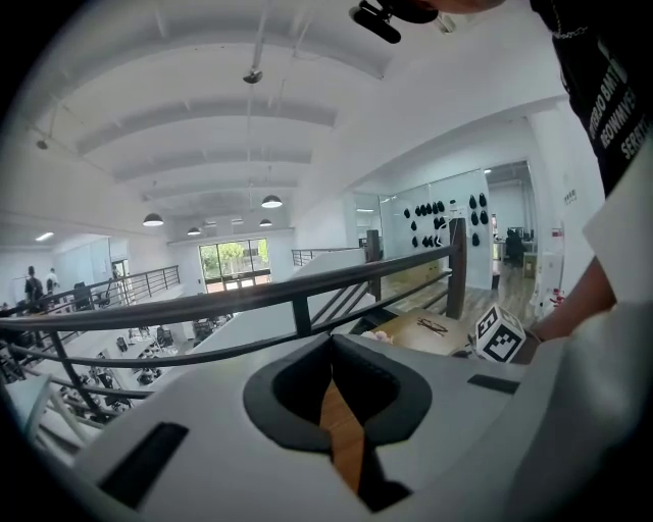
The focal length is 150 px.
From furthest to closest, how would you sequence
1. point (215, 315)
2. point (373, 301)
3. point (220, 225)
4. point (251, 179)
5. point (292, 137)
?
point (220, 225) → point (251, 179) → point (292, 137) → point (373, 301) → point (215, 315)

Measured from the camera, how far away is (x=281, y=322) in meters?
2.006

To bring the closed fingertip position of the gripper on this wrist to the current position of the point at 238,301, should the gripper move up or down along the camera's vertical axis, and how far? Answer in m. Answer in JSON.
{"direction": "down", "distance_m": 0.086}

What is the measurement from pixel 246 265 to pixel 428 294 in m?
6.040

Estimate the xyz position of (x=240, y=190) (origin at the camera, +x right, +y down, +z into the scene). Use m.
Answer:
(-2.976, -2.383, 4.564)

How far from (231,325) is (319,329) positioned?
5.858 feet

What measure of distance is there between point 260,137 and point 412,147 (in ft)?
10.321

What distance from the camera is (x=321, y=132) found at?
2.959m

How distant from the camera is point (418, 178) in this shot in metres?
3.051

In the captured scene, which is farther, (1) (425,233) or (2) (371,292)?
(1) (425,233)

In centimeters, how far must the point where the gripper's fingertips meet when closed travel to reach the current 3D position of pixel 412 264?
91.6

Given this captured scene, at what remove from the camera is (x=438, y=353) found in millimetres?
420

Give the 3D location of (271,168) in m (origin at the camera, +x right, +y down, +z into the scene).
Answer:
(-1.668, -2.723, 4.046)

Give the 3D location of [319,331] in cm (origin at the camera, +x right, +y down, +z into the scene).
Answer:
(-3.6, 30.8, 62.8)

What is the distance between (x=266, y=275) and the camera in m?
6.089

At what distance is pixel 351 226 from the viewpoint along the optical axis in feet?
11.729

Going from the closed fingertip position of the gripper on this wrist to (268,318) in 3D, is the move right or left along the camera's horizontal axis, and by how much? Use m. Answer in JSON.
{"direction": "left", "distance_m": 0.811}

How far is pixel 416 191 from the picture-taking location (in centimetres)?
336.5

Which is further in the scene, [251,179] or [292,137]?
[251,179]

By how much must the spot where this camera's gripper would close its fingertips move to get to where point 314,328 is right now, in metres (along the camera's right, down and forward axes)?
(-0.065, 0.238, 0.511)

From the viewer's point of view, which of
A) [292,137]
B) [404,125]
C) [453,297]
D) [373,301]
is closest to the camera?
[453,297]

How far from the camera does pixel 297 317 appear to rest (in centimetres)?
58.4

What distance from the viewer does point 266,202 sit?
3.426 meters

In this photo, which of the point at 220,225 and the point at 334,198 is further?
the point at 220,225

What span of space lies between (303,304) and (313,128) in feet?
12.543

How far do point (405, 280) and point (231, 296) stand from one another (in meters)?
3.990

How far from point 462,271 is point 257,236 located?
6.165 meters
